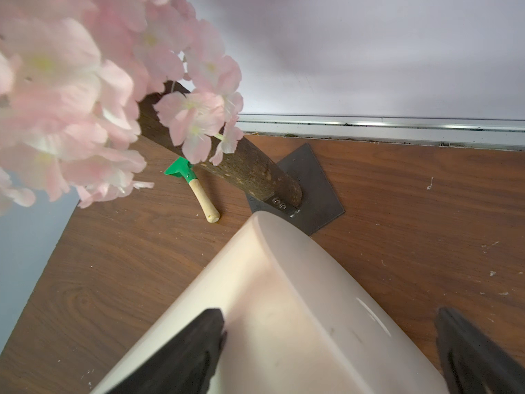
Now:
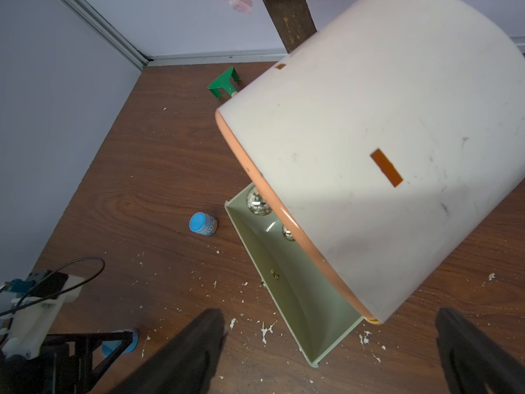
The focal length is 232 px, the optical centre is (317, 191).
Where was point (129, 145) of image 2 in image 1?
[92, 225]
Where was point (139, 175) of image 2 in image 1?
[99, 265]
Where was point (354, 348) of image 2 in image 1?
out of view
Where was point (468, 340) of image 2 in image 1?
on the gripper
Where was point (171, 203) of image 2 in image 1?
[125, 308]
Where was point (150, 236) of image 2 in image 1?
[101, 350]
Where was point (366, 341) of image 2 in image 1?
out of view
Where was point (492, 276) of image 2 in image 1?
out of view
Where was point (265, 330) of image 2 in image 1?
out of view
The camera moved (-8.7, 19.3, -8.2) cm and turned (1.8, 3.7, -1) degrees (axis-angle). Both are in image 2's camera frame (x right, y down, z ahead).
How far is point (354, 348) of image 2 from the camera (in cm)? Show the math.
In image 1: out of view, so can't triangulate
Estimated depth ≈ 31.3 cm
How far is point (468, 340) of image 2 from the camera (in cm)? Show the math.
In image 1: it moves with the camera, so can't triangulate
Estimated depth ≈ 7.2 cm
